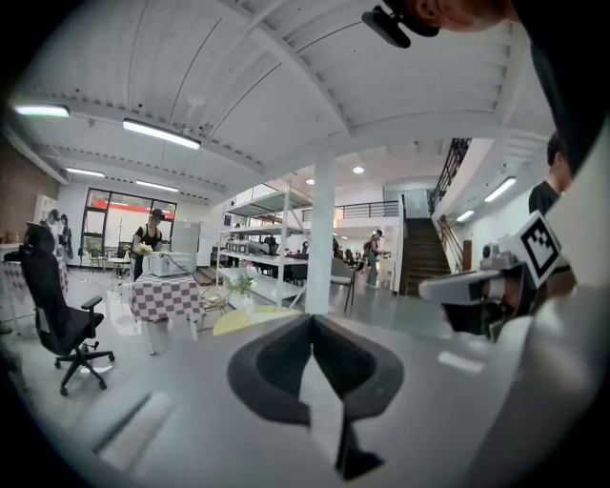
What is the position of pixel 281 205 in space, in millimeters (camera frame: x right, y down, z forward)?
(-404, -593, 2196)

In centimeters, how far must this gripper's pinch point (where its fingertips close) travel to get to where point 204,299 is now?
194.4

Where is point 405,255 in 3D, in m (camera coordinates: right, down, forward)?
(2.134, 0.279, 2.779)

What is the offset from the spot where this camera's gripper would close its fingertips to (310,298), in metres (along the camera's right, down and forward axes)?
(0.028, 0.669, 1.682)

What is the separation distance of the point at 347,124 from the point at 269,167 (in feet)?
5.75

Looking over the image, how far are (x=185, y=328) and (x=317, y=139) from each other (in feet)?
11.07

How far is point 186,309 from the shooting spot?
1.11 metres

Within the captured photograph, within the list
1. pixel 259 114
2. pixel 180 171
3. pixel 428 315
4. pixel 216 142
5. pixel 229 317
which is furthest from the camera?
pixel 180 171

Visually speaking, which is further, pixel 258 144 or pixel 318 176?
pixel 258 144

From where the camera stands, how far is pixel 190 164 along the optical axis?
245.1 cm

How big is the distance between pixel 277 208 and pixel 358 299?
90.22 inches

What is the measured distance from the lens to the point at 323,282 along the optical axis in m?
1.80

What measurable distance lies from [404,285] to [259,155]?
4.00 m

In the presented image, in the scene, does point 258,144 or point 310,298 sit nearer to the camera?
point 310,298

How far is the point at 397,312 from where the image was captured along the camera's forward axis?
1.99 m

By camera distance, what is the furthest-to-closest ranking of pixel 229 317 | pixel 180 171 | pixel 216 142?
pixel 180 171
pixel 216 142
pixel 229 317

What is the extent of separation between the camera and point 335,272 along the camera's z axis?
6.550 ft

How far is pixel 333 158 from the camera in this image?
1898 mm

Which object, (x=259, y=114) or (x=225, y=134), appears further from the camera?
(x=225, y=134)

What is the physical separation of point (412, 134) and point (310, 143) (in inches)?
58.53

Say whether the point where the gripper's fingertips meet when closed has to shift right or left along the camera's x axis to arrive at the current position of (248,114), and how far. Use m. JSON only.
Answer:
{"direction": "left", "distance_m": 0.794}

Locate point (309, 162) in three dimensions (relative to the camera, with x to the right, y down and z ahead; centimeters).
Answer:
(3.0, -134.4, 221.1)

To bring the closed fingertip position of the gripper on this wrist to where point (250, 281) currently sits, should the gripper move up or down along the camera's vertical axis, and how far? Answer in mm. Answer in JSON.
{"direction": "down", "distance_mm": 200}

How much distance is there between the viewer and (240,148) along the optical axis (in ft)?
7.09

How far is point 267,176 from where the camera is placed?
278.0 centimetres

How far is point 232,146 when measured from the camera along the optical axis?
2.08 m

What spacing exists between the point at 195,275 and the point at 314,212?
4313 mm
